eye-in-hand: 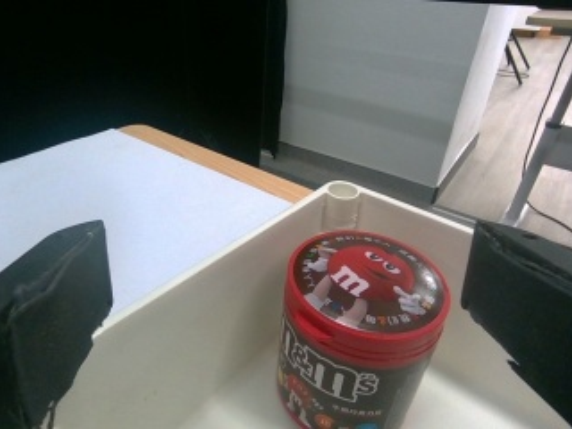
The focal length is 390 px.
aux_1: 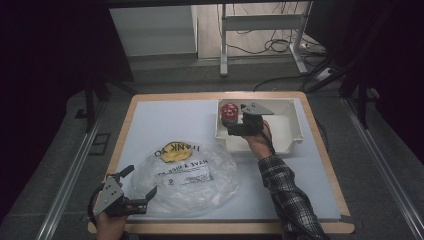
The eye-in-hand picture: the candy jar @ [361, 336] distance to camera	136 millimeters.
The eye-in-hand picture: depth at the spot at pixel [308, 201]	199 millimeters.
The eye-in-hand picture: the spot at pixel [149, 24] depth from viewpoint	1144 millimeters.
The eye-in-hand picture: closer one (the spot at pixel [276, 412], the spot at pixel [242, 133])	The spot at pixel [276, 412].
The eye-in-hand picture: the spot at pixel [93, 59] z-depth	1032 millimeters.
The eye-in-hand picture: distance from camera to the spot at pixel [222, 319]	171 millimeters.
